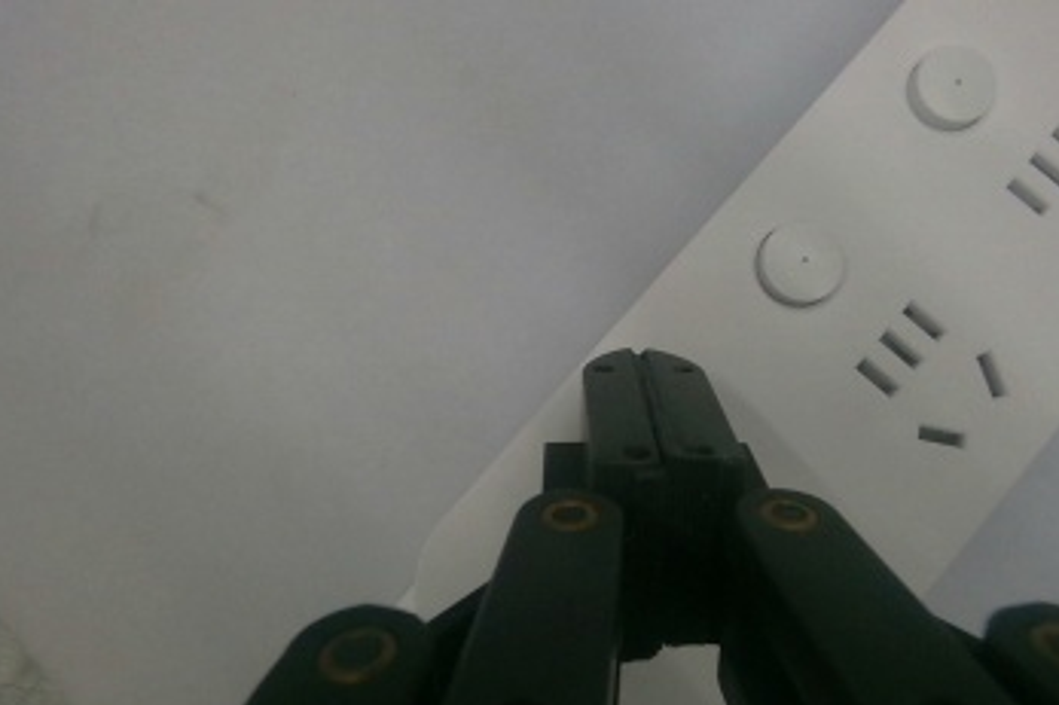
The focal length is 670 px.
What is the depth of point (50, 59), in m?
0.146
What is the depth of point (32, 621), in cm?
13.3
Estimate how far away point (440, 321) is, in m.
0.141
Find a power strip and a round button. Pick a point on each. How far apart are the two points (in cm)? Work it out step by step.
Power strip: at (907, 297), depth ≈ 11.0 cm
Round button: at (953, 77), depth ≈ 11.3 cm
Difference in the image plane ≈ 3.9 cm
Depth difference = 11.3 − 11.0 = 0.3 cm
Straight-line distance = √(difference in the image plane² + depth difference²) = √(3.9² + 0.3²) = 3.9 cm
